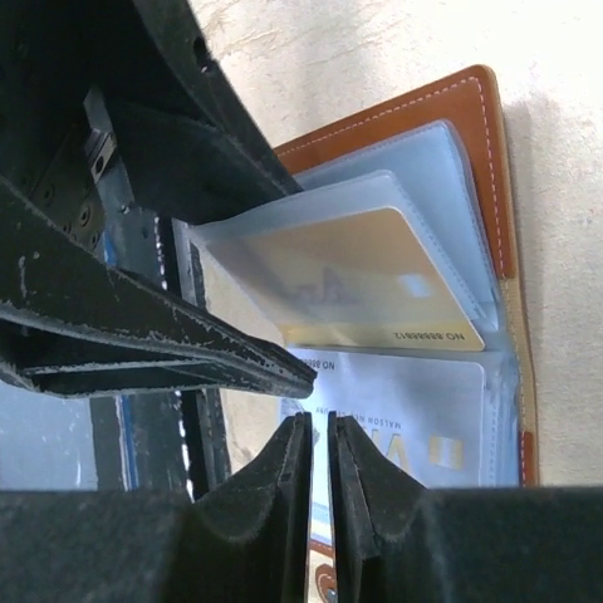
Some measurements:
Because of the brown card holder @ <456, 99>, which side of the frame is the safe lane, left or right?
left
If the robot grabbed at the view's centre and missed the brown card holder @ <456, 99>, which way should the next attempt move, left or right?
right
